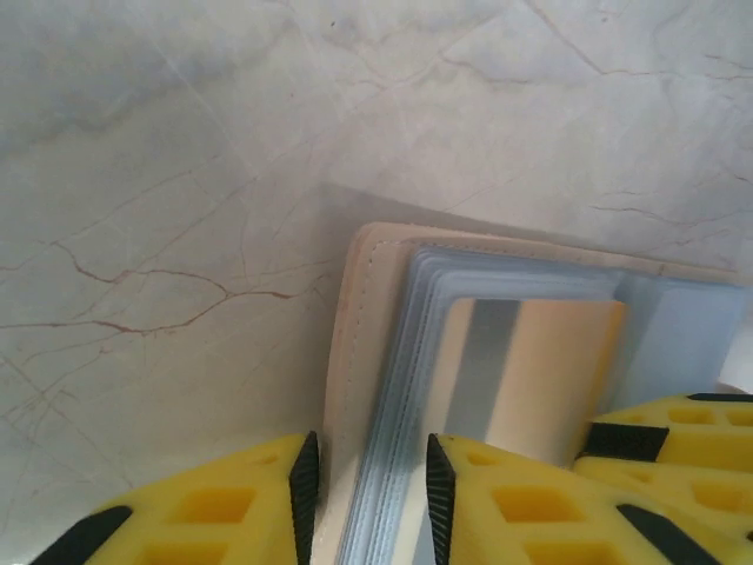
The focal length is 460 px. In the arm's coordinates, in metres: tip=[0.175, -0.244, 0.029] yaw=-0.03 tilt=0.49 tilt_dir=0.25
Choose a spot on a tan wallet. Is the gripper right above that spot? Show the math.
Tan wallet: at (353, 341)
Spot straight below the gripper: (359, 441)
Offset right in the image ~ 0.000 m
Offset up in the image ~ 0.023 m
Image right, in the arm's axes = (cos(yaw), sin(yaw)) = (cos(-0.03), sin(-0.03)) = (1.000, -0.030)
Image up, in the arm's axes = (-sin(yaw), cos(yaw)) = (0.030, 1.000)
Move = offset right * image right + offset up * image up = 0.000 * (1.000, -0.030) + 0.023 * (0.030, 1.000) = (0.001, 0.023) m
Goal = tip + move = (0.175, -0.244) + (0.001, 0.023) = (0.176, -0.221) m
Length of the move = sqrt(0.001**2 + 0.023**2) = 0.023 m
Lined up (within 0.02 m)? 0.023 >= 0.02, so no
